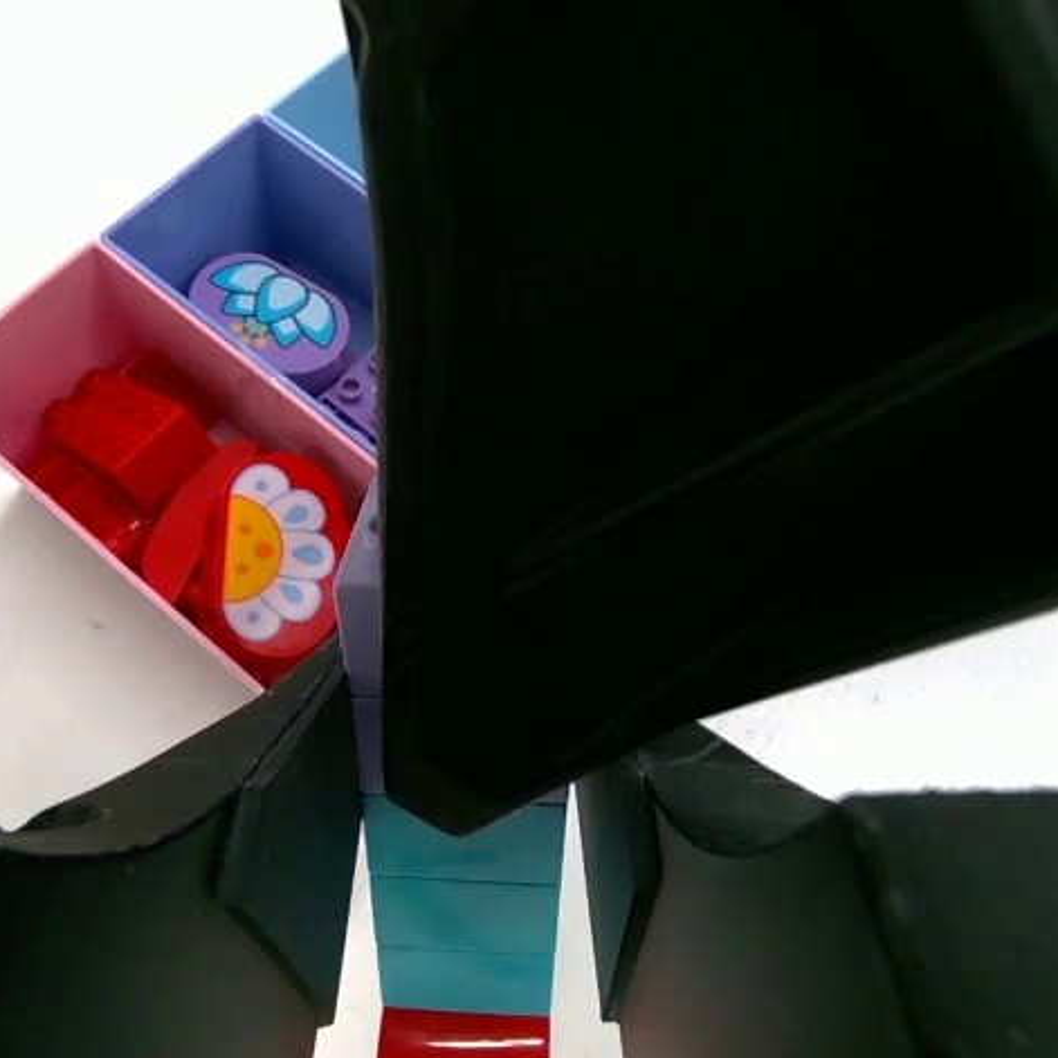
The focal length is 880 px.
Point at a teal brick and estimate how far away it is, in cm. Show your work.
Location: (452, 915)
Edge pixels: (374, 910), (558, 920)
Size in the image = √((558 - 374)² + (920 - 910)²) = 184 px
Physical size ≈ 3.2 cm
Distance from the camera = focal length · physical size / size in the image = 880 · 3.2 / 184 = 15.3 cm
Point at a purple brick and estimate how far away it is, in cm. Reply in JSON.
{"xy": [356, 582], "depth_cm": 11.5}
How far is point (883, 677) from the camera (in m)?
0.323
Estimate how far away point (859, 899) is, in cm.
3.6
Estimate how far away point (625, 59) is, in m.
0.053
